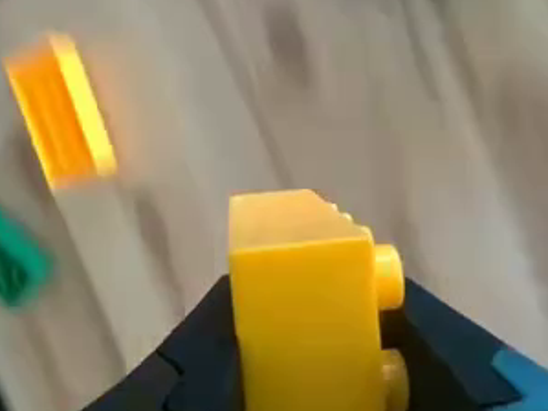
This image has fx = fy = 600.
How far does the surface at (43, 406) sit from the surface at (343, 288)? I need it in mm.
334 mm
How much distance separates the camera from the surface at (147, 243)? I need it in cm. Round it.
32 cm
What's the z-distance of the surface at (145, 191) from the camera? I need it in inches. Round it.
12 in
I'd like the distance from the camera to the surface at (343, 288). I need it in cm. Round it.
8 cm
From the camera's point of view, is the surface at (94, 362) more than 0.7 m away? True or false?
False
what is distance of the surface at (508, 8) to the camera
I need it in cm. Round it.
26 cm
